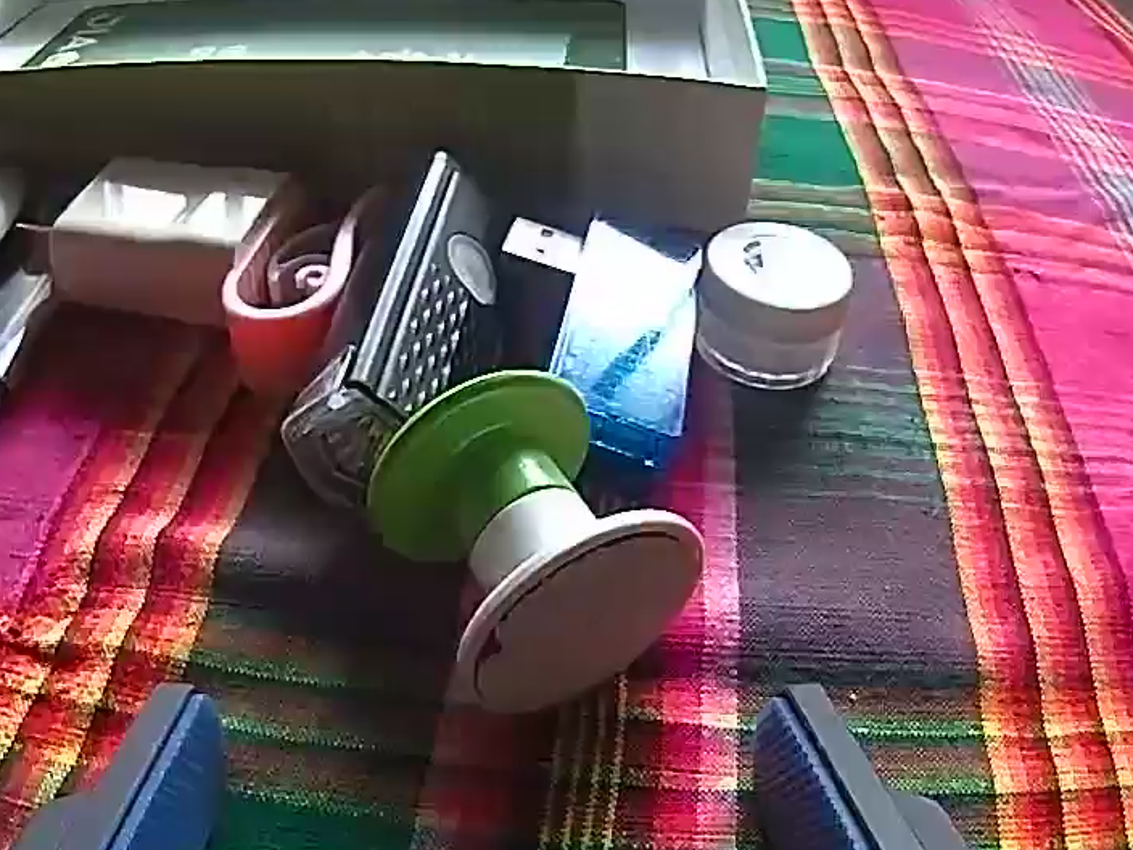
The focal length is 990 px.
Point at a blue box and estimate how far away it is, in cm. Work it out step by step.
Position in the image: (630, 338)
Opposite edges: (560, 330), (691, 365)
Apparent size = sqrt((691 - 560)**2 + (365 - 330)**2) = 136 px
Actual size ~ 2.2 cm
Depth = focal length * actual size / apparent size = 990 * 2.2 / 136 = 16.0 cm
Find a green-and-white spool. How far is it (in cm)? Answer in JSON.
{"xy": [533, 527], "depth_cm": 11.7}
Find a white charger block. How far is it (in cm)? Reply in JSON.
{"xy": [163, 234], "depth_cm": 17.2}
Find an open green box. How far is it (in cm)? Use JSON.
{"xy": [293, 108], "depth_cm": 19.2}
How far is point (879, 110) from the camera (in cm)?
24.9
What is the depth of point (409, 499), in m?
0.128
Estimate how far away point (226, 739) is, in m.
0.124
